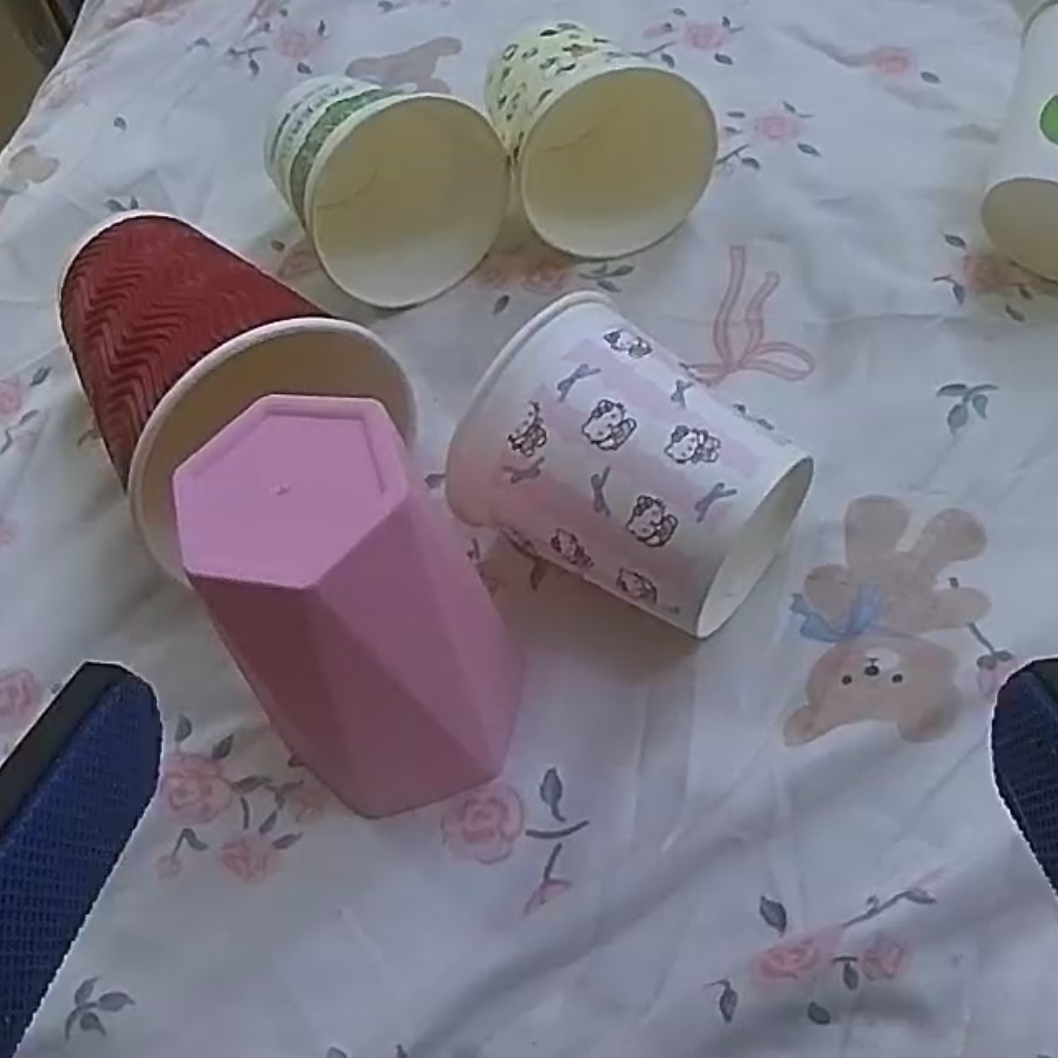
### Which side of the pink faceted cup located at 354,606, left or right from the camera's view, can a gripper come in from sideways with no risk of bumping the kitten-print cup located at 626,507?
left

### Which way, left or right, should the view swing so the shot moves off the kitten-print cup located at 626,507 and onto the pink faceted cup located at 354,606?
left

